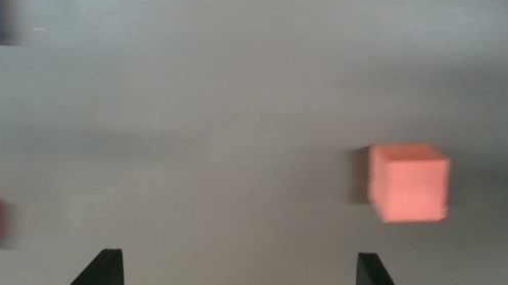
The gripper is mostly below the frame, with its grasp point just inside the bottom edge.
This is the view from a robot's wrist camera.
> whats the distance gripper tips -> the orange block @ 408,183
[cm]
26.6cm from the fingertips.
